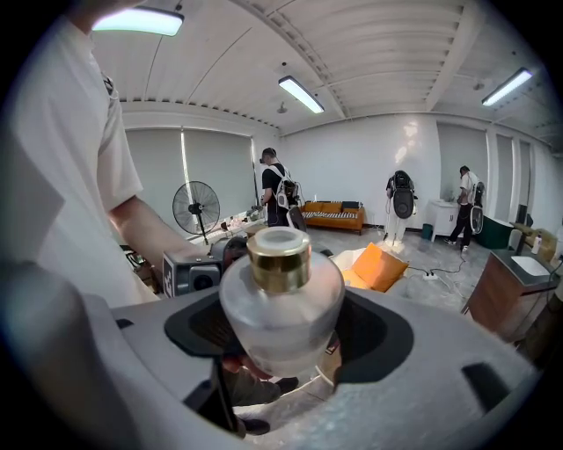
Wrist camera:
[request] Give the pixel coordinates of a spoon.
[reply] Not found.
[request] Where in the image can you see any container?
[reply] <279, 291>
